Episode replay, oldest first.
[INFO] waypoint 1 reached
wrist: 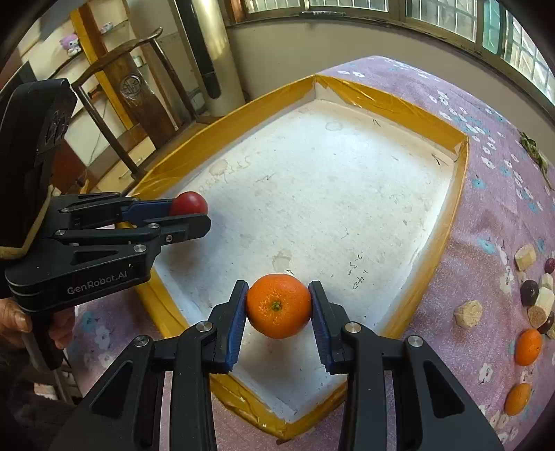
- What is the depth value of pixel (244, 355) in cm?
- 12.3 cm
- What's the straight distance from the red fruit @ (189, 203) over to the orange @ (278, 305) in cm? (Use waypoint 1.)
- 10.1 cm
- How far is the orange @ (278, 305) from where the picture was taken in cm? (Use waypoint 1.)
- 9.9 cm
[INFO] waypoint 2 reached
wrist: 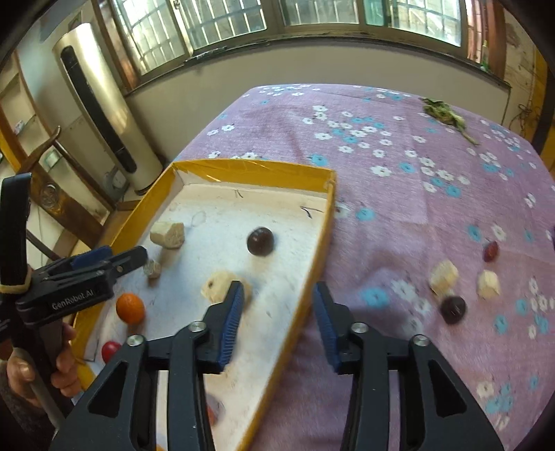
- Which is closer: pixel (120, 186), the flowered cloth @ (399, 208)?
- the flowered cloth @ (399, 208)
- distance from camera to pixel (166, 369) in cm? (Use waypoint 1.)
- 6.3 cm
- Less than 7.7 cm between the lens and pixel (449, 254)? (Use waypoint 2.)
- no
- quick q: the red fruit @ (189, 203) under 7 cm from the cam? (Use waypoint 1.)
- no
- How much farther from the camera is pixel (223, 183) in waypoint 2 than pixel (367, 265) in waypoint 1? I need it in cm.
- 12.9 cm
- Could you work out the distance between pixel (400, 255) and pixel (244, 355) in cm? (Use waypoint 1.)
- 13.2 cm
